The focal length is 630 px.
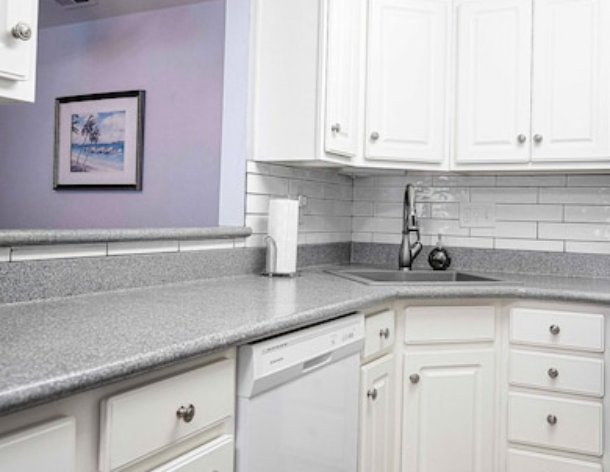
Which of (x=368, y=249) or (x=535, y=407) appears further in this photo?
(x=368, y=249)

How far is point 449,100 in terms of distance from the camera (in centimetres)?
280

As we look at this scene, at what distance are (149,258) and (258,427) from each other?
80 centimetres

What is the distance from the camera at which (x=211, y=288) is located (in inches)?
84.2

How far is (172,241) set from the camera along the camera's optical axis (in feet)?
7.26

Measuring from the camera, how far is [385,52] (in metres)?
2.73

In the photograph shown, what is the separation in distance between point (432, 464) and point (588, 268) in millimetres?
1143

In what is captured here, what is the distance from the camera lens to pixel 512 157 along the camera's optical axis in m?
2.68

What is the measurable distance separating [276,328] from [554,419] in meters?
1.33

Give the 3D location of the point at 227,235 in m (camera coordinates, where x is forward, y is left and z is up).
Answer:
(2.42, 0.29, 0.00)

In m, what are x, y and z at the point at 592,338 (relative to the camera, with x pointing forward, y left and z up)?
(2.24, -1.03, -0.36)

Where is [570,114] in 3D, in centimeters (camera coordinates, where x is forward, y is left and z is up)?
(256, -109, 50)

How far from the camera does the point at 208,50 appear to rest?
372 cm

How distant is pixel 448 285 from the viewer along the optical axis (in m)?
2.44

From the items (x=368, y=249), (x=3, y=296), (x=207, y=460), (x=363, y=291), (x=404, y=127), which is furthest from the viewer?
(x=368, y=249)

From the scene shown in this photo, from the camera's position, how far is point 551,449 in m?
2.32

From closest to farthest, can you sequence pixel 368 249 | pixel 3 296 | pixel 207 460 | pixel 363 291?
pixel 207 460
pixel 3 296
pixel 363 291
pixel 368 249

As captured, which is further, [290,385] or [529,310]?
[529,310]

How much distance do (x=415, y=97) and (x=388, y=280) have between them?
837 millimetres

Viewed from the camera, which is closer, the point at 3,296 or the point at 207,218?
the point at 3,296

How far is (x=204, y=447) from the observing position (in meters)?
1.37

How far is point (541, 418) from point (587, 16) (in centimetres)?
160

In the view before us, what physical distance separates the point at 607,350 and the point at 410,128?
3.93ft
